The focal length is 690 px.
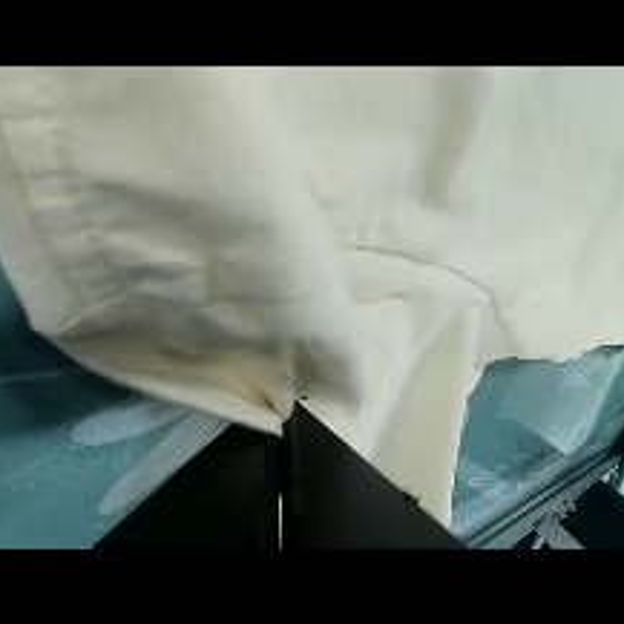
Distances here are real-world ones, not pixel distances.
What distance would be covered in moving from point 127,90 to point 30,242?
0.097ft

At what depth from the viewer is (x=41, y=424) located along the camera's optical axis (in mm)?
132

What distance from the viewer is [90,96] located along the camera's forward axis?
108 mm

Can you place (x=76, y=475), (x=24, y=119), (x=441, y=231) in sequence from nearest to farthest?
(x=24, y=119), (x=76, y=475), (x=441, y=231)

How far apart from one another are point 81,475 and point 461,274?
5.37 inches

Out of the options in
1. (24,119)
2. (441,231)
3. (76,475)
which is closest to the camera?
(24,119)

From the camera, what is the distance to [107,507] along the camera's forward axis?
6.27 inches

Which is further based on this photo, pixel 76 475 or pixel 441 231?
pixel 441 231

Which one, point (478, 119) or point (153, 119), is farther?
point (478, 119)

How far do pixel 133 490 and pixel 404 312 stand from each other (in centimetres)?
9.6

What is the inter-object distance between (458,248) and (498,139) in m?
0.04

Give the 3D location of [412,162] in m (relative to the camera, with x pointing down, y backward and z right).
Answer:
(-0.039, -0.181, 0.026)

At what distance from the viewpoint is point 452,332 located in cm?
24.2

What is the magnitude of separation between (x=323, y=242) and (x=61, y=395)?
6.9cm

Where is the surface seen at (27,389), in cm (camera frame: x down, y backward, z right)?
(1.4, -12.5, -5.2)

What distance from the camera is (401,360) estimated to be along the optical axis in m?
0.23

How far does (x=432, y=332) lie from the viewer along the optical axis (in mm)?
232

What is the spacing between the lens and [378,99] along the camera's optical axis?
160mm

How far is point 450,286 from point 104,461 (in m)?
0.12

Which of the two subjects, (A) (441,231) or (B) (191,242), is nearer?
(B) (191,242)

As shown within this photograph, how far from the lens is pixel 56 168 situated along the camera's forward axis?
4.32 inches

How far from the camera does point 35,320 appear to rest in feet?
0.39

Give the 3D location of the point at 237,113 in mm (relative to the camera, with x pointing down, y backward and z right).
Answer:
(-36, -126, -14)
